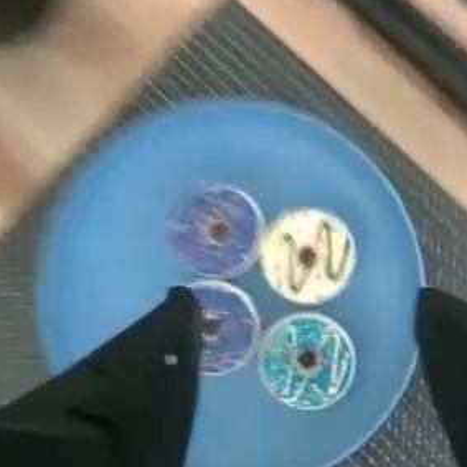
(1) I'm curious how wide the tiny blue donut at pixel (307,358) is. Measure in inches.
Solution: Something like 1.9in.
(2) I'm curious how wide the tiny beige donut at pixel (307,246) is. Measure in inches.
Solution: Something like 1.9in.
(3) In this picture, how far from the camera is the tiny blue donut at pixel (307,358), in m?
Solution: 0.276m from the camera.
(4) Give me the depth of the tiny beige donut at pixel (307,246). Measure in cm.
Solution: Its depth is about 27.8cm.
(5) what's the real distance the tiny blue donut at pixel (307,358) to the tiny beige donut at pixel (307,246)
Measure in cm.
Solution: About 5.7cm apart.
